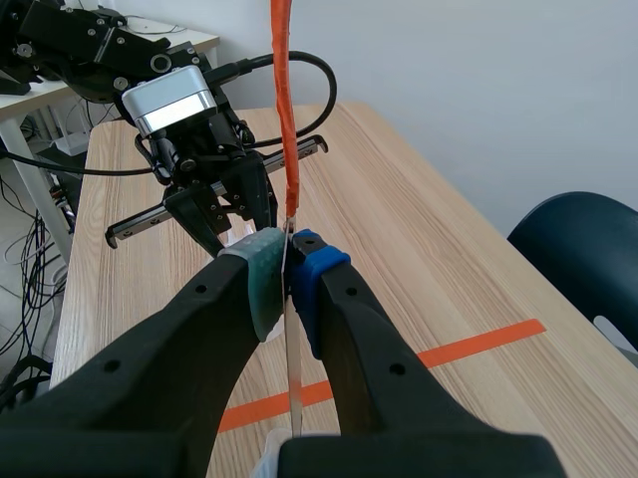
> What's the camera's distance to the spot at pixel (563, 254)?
Roughly 0.589 metres.
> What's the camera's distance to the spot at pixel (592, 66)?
Roughly 0.822 metres.
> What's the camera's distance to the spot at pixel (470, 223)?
Roughly 0.608 metres.
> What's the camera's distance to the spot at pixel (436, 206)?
Roughly 0.635 metres.
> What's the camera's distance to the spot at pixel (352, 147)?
Roughly 0.763 metres.
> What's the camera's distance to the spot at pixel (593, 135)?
Roughly 0.892 metres.
